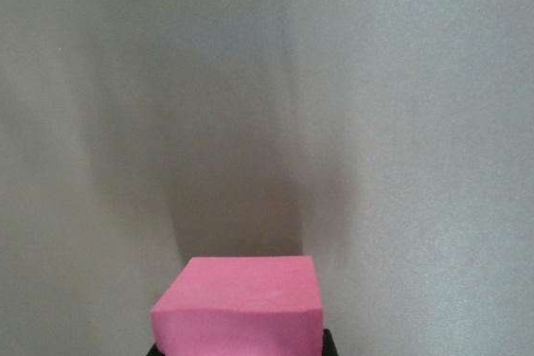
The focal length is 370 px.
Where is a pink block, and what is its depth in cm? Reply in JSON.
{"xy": [237, 323], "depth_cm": 12.5}
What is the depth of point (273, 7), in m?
0.174
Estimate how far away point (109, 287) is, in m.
0.228
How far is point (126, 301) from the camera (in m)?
0.228
